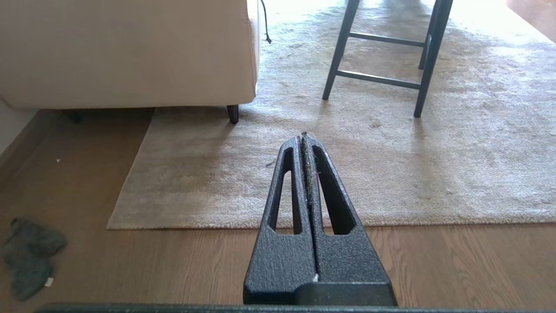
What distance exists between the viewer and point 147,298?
67.8 cm

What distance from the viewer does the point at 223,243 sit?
0.786 metres

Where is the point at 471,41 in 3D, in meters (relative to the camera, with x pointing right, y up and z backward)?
(1.024, 0.623, -1.471)

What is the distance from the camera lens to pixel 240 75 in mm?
866

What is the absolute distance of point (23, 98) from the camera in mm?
917

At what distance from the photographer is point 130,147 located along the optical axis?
3.370 feet

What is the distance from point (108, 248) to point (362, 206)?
741 millimetres

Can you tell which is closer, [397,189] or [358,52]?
[397,189]

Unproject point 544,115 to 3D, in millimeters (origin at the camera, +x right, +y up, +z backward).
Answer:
(1049, 171, -1100)

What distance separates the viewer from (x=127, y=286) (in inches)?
28.34

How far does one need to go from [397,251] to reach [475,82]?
0.946 metres

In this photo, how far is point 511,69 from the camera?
1.302m

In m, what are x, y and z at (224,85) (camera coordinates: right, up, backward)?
(-0.173, 0.234, -0.893)

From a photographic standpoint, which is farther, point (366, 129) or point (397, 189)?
point (366, 129)

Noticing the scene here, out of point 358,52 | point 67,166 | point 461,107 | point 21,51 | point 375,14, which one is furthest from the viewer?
point 375,14

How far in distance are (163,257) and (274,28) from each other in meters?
1.335

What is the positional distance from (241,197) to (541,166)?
101.2 centimetres

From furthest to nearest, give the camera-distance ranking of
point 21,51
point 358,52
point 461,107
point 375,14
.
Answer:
1. point 375,14
2. point 358,52
3. point 461,107
4. point 21,51

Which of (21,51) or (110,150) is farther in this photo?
(110,150)

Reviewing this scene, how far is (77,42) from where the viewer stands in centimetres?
77.5

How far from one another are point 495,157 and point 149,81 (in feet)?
3.888

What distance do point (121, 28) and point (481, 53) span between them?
1.592m

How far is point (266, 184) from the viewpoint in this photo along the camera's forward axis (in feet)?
2.982
